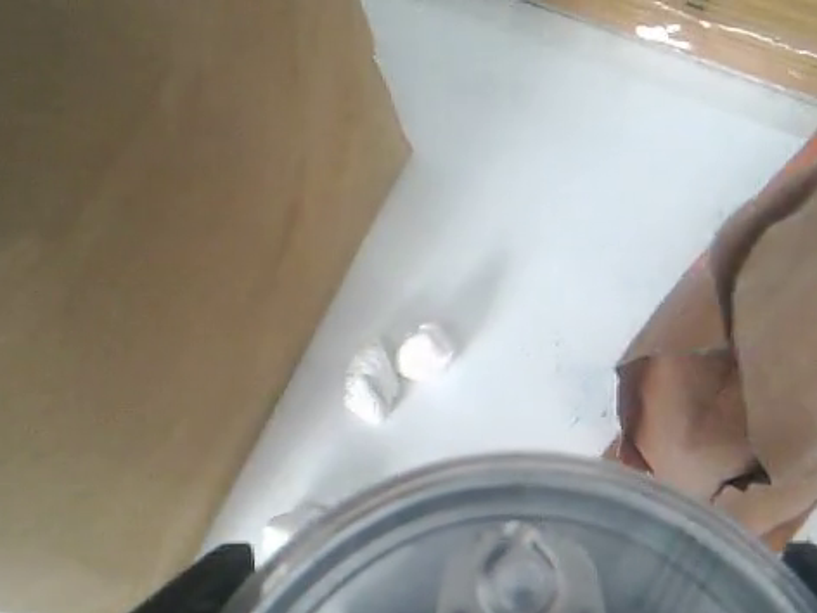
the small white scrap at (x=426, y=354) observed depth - 0.30 meters
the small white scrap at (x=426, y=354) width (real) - 0.02 meters
